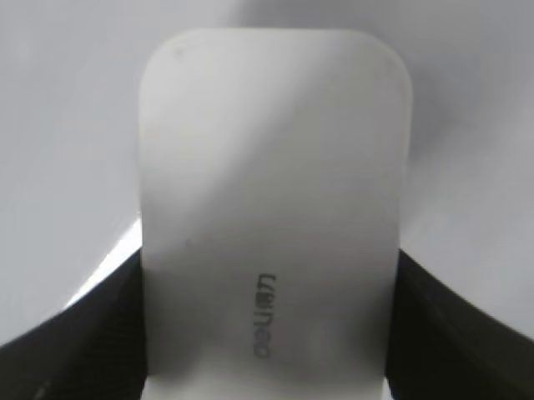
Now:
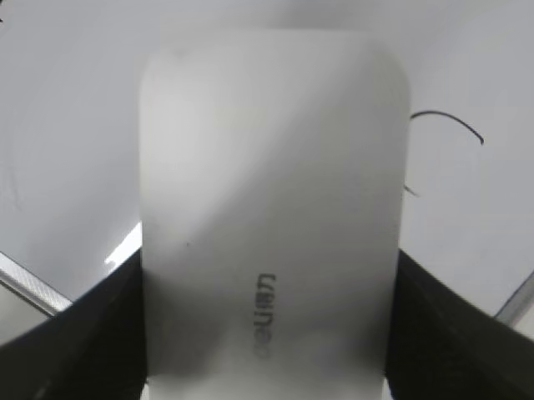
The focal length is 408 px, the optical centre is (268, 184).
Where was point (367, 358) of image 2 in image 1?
moved
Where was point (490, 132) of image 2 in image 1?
out of view
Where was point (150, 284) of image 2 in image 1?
on the gripper
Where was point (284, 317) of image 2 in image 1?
moved
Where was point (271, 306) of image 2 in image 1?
moved
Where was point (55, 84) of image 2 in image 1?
[49, 181]
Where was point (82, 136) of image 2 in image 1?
[92, 257]
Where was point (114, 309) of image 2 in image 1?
on the gripper
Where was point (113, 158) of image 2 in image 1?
hidden
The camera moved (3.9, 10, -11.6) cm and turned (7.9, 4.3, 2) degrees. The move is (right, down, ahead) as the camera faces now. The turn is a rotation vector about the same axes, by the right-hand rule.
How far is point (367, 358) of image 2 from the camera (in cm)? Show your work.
Same point in image 1: it moved, so can't triangulate
Depth ≈ 9.8 cm
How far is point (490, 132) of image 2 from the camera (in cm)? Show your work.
Same point in image 1: out of view, so can't triangulate
Depth ≈ 32.9 cm
